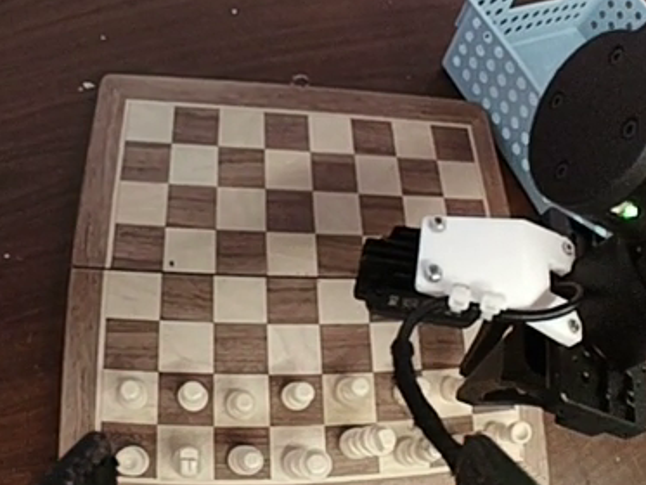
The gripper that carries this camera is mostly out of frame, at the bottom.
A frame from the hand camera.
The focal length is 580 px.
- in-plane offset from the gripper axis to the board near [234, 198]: left: 1.3 inches, then down: 3.3 inches
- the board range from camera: 14.3 inches
